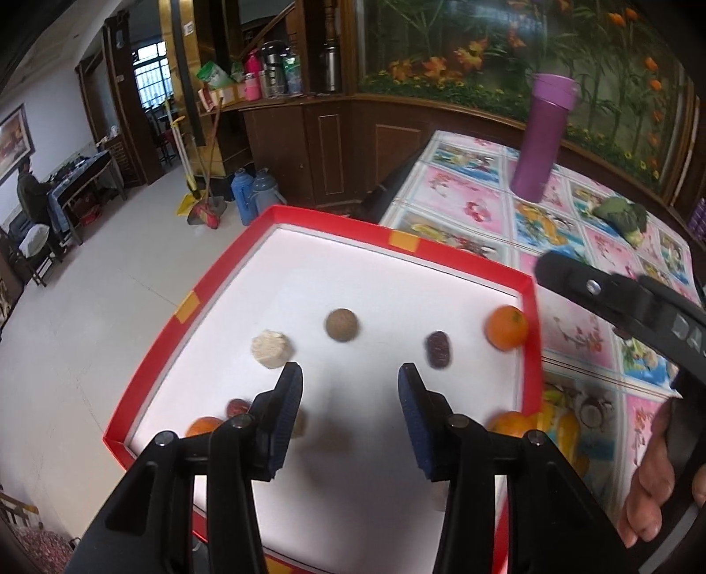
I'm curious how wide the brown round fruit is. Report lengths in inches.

~0.9 inches

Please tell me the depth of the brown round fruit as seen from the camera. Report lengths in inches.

~7.1 inches

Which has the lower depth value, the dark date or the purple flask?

The dark date

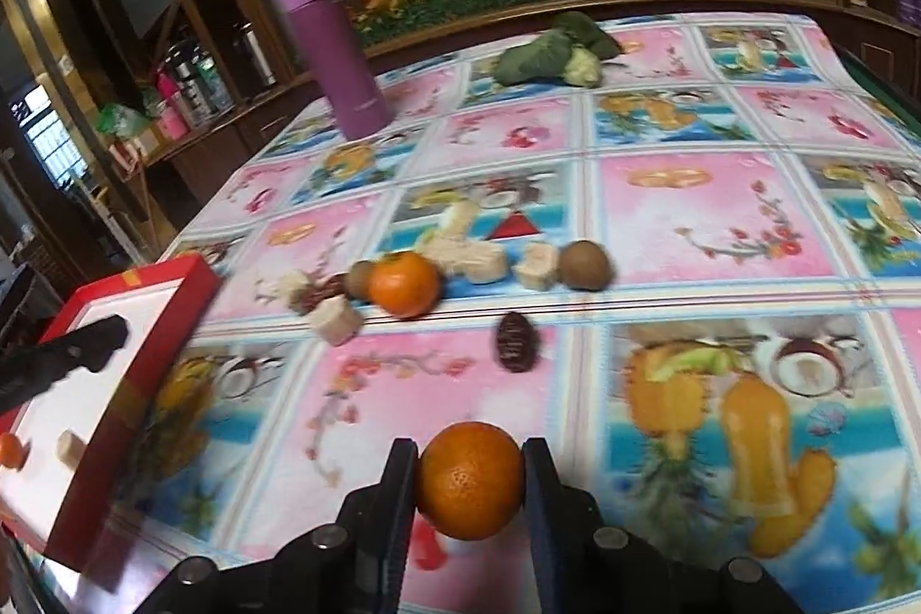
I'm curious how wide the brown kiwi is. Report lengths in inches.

~1.1 inches

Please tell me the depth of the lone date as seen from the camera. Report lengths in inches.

~7.1 inches

